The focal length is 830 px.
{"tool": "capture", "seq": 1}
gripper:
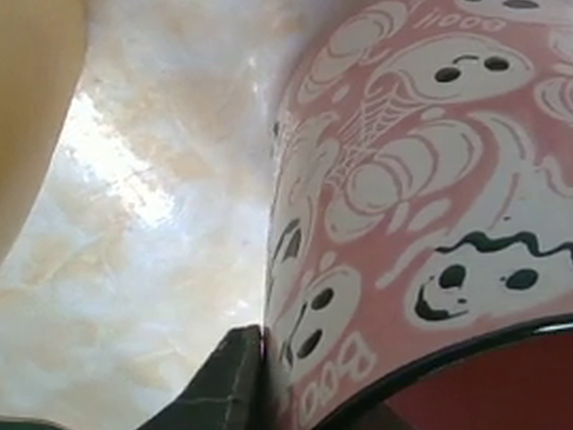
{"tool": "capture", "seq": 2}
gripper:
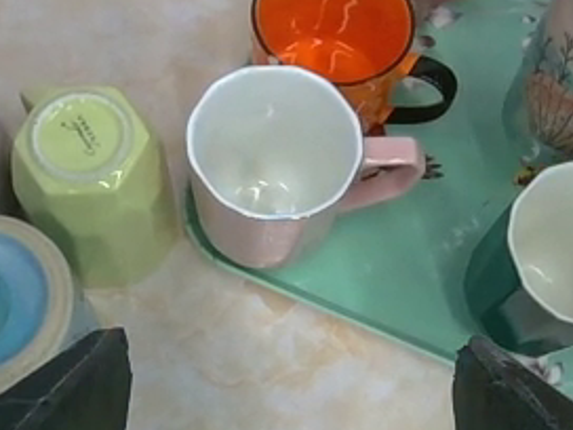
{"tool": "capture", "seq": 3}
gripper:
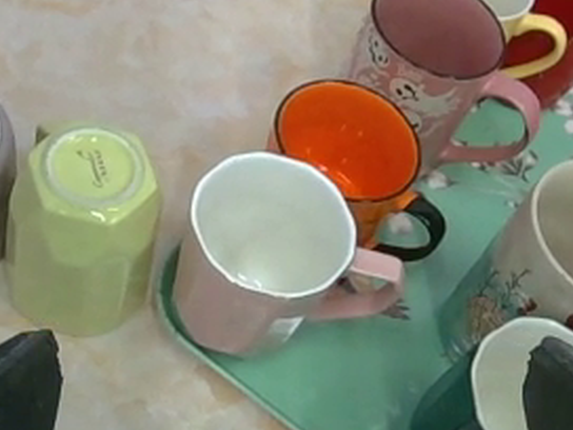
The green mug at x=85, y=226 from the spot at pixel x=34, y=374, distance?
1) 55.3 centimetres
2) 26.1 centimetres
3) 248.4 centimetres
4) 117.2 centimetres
2
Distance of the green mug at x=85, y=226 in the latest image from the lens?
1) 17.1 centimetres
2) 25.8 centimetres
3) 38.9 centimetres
3
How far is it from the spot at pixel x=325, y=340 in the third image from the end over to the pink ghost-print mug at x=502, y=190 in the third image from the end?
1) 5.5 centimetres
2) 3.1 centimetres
2
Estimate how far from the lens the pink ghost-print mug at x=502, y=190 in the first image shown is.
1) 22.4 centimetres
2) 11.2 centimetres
2
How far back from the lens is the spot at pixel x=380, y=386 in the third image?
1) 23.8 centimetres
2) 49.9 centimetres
2
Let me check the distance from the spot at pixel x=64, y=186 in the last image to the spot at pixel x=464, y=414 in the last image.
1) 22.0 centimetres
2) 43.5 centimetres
1
